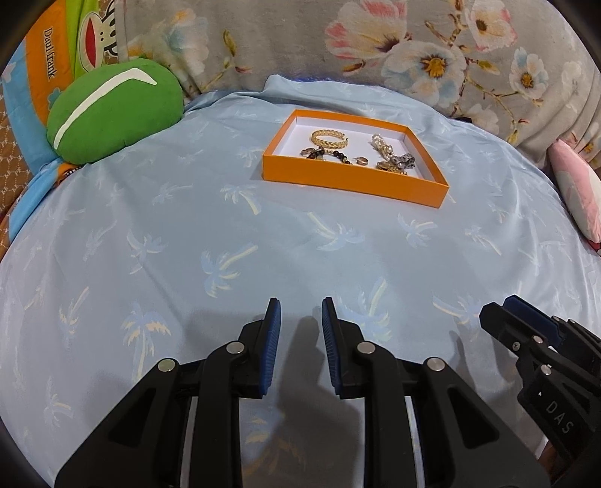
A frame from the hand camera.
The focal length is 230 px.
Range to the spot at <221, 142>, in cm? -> 31.1 cm
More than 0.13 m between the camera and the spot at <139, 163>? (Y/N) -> Y
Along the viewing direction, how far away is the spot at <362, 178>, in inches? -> 8.9 in
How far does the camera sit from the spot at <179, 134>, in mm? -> 338 mm
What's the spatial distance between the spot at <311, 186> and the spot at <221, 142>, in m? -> 0.175 m
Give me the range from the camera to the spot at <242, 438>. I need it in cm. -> 8.5 cm
